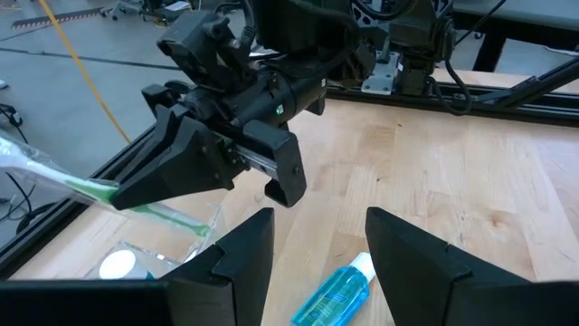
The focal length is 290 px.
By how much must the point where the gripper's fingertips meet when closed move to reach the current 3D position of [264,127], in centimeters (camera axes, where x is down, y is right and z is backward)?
(-4.2, -2.6, -6.3)

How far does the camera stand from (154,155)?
20.9 centimetres

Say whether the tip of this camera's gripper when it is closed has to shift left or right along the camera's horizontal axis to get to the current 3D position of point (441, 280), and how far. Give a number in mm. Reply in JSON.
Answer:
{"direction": "right", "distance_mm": 22}

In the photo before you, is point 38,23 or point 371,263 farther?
point 38,23

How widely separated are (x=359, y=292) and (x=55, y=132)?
98.47 inches

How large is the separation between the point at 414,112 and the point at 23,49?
15.094 feet

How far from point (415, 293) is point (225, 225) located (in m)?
0.28

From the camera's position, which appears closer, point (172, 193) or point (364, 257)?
point (172, 193)

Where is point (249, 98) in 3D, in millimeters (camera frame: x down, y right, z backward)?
(-49, -31, -213)

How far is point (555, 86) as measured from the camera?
40.6 centimetres

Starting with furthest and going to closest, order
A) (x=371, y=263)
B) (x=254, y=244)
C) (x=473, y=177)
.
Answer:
(x=473, y=177)
(x=371, y=263)
(x=254, y=244)

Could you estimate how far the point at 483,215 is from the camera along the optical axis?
316 mm

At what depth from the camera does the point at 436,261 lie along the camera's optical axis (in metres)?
0.07

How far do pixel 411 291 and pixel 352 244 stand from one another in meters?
0.23

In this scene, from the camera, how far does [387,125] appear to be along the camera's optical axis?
45.3 cm

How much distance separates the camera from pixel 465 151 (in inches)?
15.59

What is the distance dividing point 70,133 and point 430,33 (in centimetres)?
237.7

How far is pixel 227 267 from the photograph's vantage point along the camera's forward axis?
0.208 ft

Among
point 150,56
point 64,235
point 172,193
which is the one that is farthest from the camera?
point 150,56

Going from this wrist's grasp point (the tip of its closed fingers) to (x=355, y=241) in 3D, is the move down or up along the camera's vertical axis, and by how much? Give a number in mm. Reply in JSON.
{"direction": "down", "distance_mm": 58}

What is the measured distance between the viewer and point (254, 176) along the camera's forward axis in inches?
15.16

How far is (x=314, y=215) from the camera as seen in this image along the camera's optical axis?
33.0 cm

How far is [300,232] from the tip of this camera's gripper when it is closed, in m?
0.21

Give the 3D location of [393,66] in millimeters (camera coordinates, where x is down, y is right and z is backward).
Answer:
(-188, 194, -554)

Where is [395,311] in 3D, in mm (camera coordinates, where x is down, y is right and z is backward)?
(42, 30, -84)

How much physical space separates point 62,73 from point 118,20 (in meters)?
1.72

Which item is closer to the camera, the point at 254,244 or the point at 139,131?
the point at 254,244
